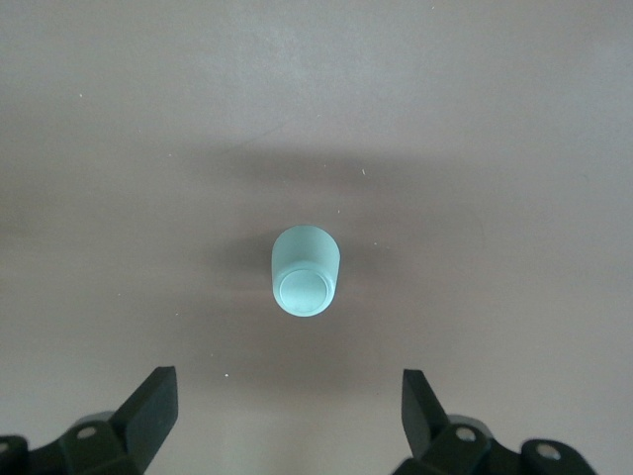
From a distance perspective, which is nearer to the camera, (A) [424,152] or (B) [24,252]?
(A) [424,152]

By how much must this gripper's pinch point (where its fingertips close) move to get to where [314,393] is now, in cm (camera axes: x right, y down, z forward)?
(0.5, 13.5, 31.8)

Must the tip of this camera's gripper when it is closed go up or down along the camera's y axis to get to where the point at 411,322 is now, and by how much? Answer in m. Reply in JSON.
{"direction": "down", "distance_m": 0.038}

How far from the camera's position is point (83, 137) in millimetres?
379

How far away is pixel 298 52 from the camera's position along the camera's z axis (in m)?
0.357

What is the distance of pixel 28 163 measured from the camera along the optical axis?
0.386m

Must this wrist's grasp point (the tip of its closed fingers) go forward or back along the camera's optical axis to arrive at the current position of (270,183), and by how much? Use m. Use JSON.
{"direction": "forward", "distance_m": 0.232}

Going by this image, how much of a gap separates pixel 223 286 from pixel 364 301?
16.2 cm

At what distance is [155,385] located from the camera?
13.4cm

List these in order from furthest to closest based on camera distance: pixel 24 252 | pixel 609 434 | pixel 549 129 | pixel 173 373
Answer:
1. pixel 609 434
2. pixel 24 252
3. pixel 549 129
4. pixel 173 373

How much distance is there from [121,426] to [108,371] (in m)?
0.421

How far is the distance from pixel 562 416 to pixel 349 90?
49.2 centimetres

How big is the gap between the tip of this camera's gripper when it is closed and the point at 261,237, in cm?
26.4

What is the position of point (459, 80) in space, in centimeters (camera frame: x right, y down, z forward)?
(13.5, -15.2, 36.6)

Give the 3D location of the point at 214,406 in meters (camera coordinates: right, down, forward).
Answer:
(-0.134, 0.214, 0.487)

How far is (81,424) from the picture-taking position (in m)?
0.131

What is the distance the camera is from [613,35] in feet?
1.164

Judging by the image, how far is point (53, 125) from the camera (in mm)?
375

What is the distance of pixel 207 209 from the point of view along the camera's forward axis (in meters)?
0.404

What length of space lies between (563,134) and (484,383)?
30.6 centimetres

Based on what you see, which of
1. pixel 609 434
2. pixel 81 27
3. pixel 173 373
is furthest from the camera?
pixel 609 434

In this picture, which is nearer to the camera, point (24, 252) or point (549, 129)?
point (549, 129)

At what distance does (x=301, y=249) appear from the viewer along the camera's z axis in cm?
36.1

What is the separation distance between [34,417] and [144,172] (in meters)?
0.366

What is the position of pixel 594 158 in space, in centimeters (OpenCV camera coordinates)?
(28.5, -8.3, 39.1)

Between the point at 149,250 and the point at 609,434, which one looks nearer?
the point at 149,250

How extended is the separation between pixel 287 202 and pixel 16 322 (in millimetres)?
352
